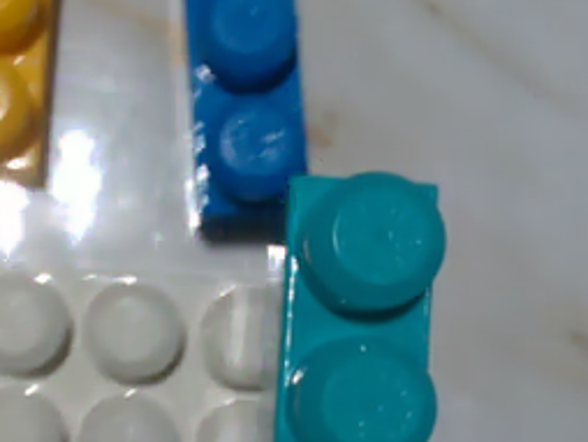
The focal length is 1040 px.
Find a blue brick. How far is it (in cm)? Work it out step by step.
Location: (255, 70)
Edge pixels: (191, 74), (297, 67)
Span in pixels = sqrt((297 - 191)^2 + (74 - 67)^2) = 106 px
True span ≈ 2.9 cm
Distance from the camera = focal length * true span / span in pixels = 1040 * 2.9 / 106 = 28.5 cm
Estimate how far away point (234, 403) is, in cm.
28.6
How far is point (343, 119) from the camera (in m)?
0.324
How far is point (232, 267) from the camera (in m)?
0.322
